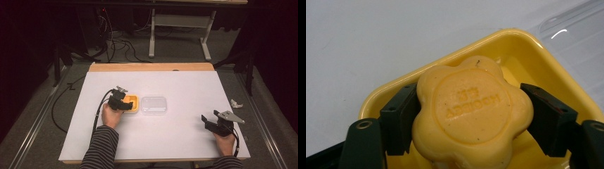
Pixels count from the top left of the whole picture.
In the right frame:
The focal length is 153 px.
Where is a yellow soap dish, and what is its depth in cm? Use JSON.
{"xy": [524, 52], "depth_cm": 11.2}
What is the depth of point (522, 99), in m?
0.067
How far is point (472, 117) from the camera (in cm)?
6.1
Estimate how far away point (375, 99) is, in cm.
9.6
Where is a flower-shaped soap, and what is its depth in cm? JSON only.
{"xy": [471, 113], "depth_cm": 6.1}
